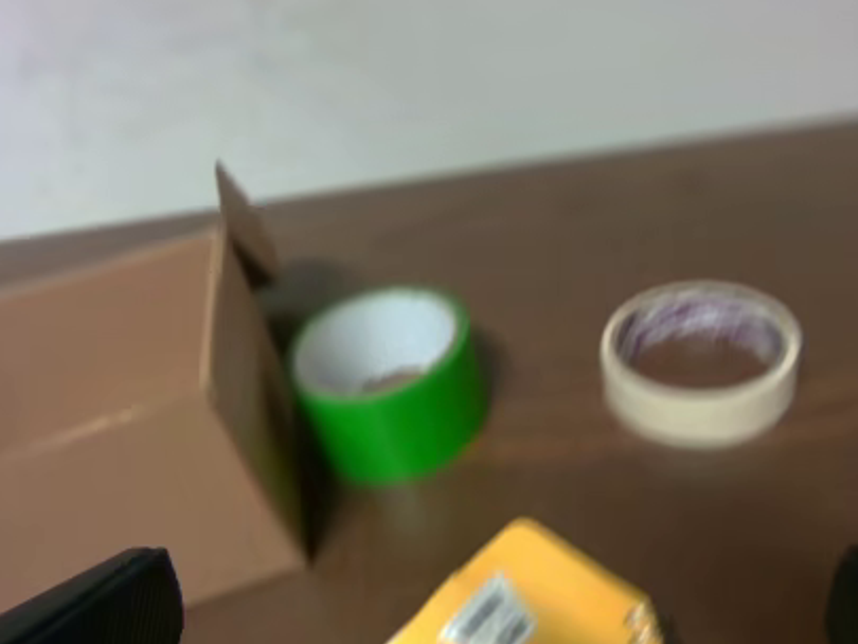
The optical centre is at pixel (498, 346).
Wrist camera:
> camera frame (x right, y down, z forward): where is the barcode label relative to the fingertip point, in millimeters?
(-2, 59, 138)
